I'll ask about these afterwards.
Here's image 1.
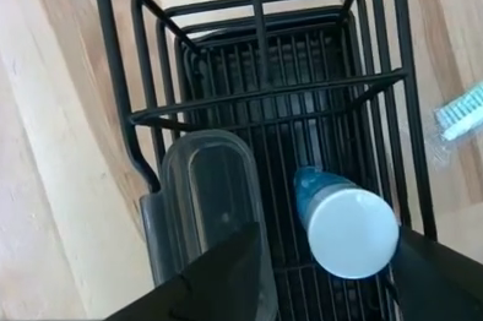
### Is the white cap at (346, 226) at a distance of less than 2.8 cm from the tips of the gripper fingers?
Yes.

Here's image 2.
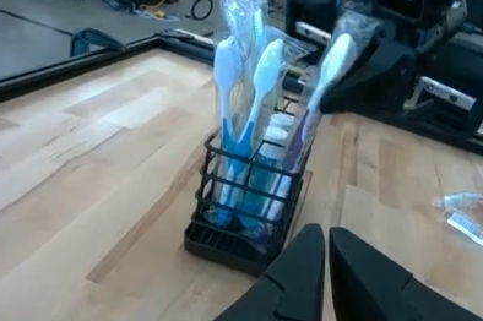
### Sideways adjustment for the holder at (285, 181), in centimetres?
1.5 cm left.

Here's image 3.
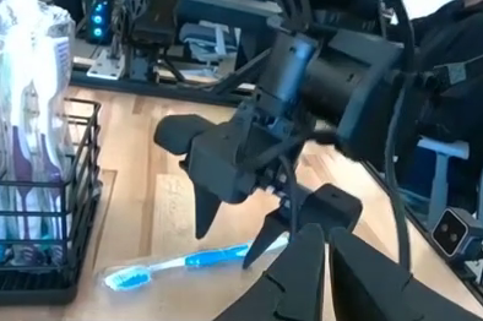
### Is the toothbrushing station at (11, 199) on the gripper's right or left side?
Left.

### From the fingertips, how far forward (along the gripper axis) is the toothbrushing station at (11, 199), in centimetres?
13.0 cm.

